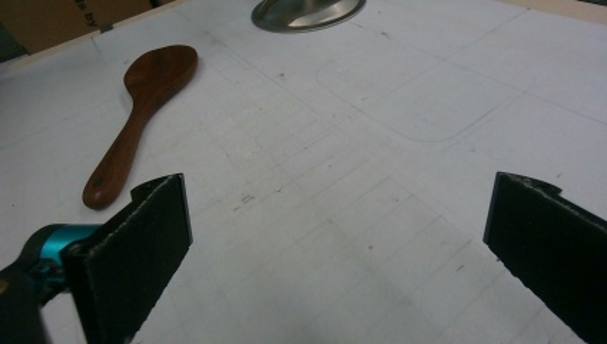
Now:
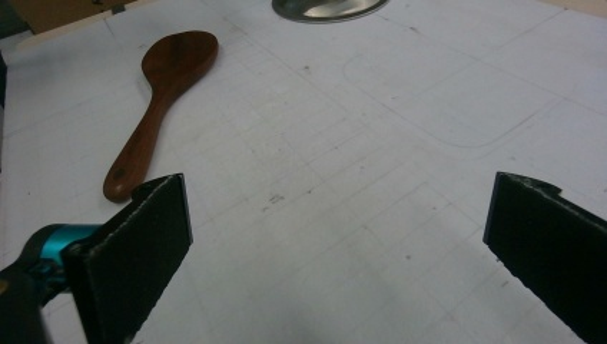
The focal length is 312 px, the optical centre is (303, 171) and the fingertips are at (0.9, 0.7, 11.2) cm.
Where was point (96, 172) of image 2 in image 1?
[77, 182]
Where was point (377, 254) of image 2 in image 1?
[340, 246]
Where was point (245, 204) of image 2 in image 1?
[218, 205]
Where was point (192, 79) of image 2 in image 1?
[171, 90]
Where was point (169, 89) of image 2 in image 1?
[149, 100]
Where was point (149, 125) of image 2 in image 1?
[129, 135]
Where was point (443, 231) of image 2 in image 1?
[404, 221]
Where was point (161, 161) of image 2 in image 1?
[140, 168]
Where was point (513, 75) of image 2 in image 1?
[476, 72]
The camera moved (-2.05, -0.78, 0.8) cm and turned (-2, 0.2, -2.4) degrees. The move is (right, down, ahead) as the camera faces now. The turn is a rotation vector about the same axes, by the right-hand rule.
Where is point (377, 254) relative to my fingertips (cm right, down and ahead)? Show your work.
Match in image 1: (340, 246)
Lens distortion: small
Without the rotation = (340, 246) rotated by (2, -0.2, 2.4) degrees = (336, 236)
Parallax in x = 336 - 377 = -41 px
Pixels from centre = 336 - 303 = 33 px
Depth = (focal length * move right - pixels from centre * move ahead) / parallax = (312 * (-2.05) - 33 * 0.8) / (-41) = (-639.6 - 26.4) / (-41) = -666 / (-41) = 16.2 cm
Right of the camera = (x - centre x) * depth / focal length = (377 - 303) * 16.2 / 312 = 3.8 cm
Down from the camera = (y - centre y) * depth / focal length = (254 - 171) * 16.2 / 312 = 4.3 cm
From the fingertips = (right, down, depth) - fingertips = (3.8, 4.3, 16.2) - (0.9, 0.7, 11.2) = (2.9, 3.6, 5.0) cm
Between the fingers? no
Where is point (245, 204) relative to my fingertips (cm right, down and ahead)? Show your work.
Match in image 1: (218, 205)
Lens distortion: small
Without the rotation = (218, 205) rotated by (2, -0.2, 2.4) degrees = (216, 190)
Parallax in x = 216 - 245 = -29 px
Pixels from centre = 216 - 303 = -87 px
Depth = (focal length * move right - pixels from centre * move ahead) / parallax = (312 * (-2.05) - (-87) * 0.8) / (-29) = (-639.6 - (-69.6)) / (-29) = -570 / (-29) = 19.7 cm
Right of the camera = (x - centre x) * depth / focal length = (245 - 303) * 19.7 / 312 = -3.7 cm
Down from the camera = (y - centre y) * depth / focal length = (204 - 171) * 19.7 / 312 = 2.1 cm
From the fingertips = (right, down, depth) - fingertips = (-3.7, 2.1, 19.7) - (0.9, 0.7, 11.2) = (-4.6, 1.4, 8.5) cm
Between the fingers? no
